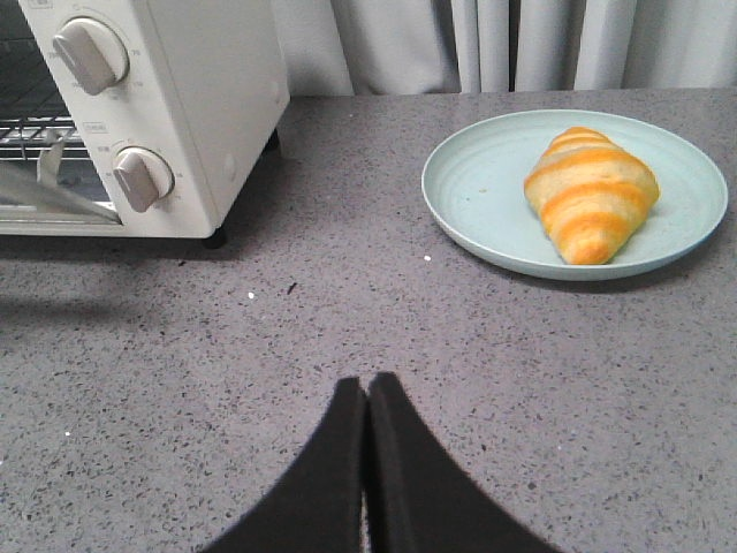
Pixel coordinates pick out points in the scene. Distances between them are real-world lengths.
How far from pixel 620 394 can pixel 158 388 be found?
0.249m

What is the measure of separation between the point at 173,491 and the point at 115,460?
0.039m

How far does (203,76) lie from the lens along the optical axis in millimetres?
354

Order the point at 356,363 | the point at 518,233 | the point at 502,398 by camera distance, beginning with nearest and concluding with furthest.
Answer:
the point at 502,398
the point at 356,363
the point at 518,233

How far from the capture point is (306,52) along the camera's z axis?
580mm

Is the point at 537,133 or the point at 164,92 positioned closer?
the point at 164,92

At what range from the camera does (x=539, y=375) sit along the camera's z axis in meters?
0.303

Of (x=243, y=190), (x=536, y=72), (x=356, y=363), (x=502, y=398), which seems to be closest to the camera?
(x=502, y=398)

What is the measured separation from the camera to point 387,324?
13.48 inches

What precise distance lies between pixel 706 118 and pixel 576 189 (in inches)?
8.72

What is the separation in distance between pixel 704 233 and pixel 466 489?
0.331 meters

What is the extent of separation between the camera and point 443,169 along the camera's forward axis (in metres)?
0.444

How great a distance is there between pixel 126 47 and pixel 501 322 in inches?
10.07

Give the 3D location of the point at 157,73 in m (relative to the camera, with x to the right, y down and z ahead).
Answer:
(-0.117, -0.103, 0.307)

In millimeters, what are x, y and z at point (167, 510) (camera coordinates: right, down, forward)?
(-96, 115, 265)

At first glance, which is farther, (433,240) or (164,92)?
(433,240)

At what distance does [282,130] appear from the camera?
21.76 inches

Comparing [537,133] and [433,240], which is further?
[537,133]

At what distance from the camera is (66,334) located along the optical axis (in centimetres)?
36.1

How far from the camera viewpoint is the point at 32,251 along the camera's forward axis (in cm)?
43.2

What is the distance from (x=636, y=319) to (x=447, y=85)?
0.370m

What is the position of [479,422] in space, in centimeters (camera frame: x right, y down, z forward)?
(5.4, 7.9, 28.5)

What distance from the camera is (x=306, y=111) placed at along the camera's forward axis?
578 millimetres
